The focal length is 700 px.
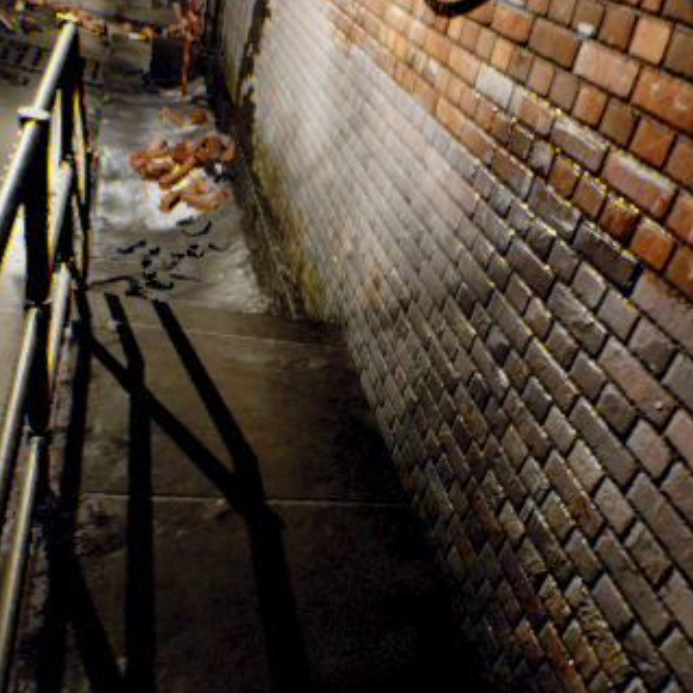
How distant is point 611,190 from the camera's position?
1.84m

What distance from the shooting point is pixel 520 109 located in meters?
2.33

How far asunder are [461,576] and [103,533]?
1.25 metres

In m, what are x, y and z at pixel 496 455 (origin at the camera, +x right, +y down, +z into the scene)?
(0.50, 0.37, 2.24)

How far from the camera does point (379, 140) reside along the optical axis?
3.69m

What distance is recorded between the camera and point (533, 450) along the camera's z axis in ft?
6.69

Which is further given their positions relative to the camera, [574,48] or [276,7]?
[276,7]

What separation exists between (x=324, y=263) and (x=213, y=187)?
10.7ft

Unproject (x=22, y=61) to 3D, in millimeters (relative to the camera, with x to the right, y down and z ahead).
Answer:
(-4511, -3869, 10815)

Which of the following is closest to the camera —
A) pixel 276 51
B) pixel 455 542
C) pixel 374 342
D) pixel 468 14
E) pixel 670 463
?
pixel 670 463

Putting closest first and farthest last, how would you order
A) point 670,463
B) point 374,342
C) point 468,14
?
point 670,463
point 468,14
point 374,342

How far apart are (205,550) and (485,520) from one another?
0.97m

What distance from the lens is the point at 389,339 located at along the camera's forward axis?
327 centimetres

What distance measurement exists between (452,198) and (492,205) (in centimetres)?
33

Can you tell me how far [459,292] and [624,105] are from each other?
949 mm

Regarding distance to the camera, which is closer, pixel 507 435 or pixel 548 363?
pixel 548 363

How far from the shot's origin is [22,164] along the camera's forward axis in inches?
62.6

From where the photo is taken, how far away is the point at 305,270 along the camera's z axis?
493 cm

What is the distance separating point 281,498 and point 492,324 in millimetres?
1056

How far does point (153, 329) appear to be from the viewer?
11.7 feet

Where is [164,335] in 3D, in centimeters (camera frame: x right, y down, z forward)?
(-89, -3, 353)

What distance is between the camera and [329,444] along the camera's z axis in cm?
308

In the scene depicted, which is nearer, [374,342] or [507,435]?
[507,435]
